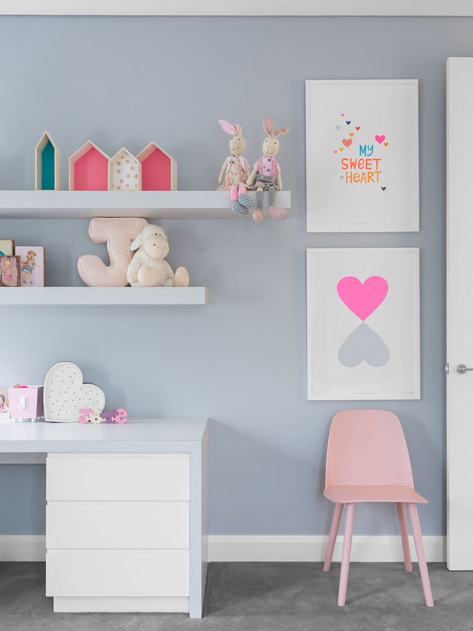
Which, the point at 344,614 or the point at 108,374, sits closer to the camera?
the point at 344,614

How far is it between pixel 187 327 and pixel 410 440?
4.05 ft

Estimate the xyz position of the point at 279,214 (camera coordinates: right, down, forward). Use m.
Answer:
(0.19, -0.45, 2.28)

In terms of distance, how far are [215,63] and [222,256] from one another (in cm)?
93

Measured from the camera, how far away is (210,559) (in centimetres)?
253

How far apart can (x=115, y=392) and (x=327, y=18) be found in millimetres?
2100

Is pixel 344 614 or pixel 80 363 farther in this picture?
pixel 80 363

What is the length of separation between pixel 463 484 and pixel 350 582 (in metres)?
0.70

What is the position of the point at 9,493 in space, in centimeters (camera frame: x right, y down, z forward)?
(-112, 88, 255)

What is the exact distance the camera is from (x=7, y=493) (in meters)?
2.55

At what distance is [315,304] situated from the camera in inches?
99.3

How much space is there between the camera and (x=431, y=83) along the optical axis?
2.52 metres

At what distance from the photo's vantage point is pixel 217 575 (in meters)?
2.39

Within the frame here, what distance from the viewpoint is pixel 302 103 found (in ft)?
8.26

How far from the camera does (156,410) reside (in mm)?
2547

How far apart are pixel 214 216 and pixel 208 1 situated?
98 centimetres

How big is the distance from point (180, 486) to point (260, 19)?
7.18ft

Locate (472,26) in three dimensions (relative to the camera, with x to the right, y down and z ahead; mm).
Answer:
(1148, -1406, 2520)

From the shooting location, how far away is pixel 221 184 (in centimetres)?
246

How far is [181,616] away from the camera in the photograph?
6.77ft

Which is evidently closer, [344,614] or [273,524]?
[344,614]
